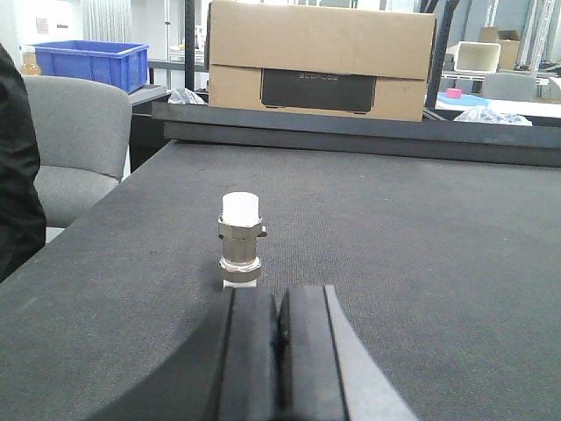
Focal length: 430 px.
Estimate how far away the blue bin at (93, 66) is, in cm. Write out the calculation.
True span ≈ 40.0 cm
Edges: (37, 63), (147, 69)
Span in the image = √((147 − 37)² + (69 − 63)²) = 110 px
Distance = focal length × true span / span in the image = 430 × 40.0 / 110 = 156.4 cm
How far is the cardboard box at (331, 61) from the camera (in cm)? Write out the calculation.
True span ≈ 46.5 cm
Edges: (209, 53), (429, 68)
Span in the image = √((429 − 209)² + (68 − 53)²) = 221 px
Distance = focal length × true span / span in the image = 430 × 46.5 / 221 = 90.5 cm
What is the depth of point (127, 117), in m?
1.095
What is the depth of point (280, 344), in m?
0.084
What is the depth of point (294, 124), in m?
0.914
